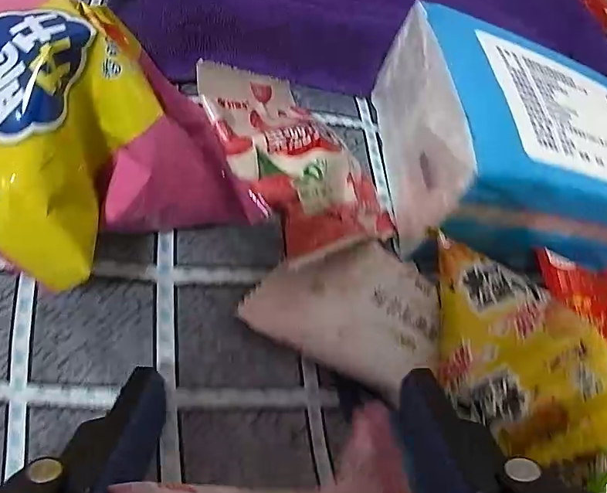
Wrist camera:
What's the straight distance from pixel (269, 100) over to pixel (412, 401), in inches? A rough figure will do. approx. 5 inches
Need to know the nearer one: pixel (102, 74) or pixel (269, 100). pixel (102, 74)
In this photo, does pixel (412, 401) lie less than 2 inches from the point the shot was taken from? Return a boolean. false
What's the additional depth of pixel (212, 45) compared with pixel (55, 153), in inches? A rough figure will do. approx. 3 inches
Give me the range from the camera to pixel (475, 359). Answer in inches. A rough figure will do. approx. 5 inches
Checking: how far is pixel (473, 357) from my camera right now, in inches? A rough figure will do. approx. 5 inches
how far pixel (473, 357) from pixel (55, 153)
Answer in inches. A rough figure will do. approx. 5 inches
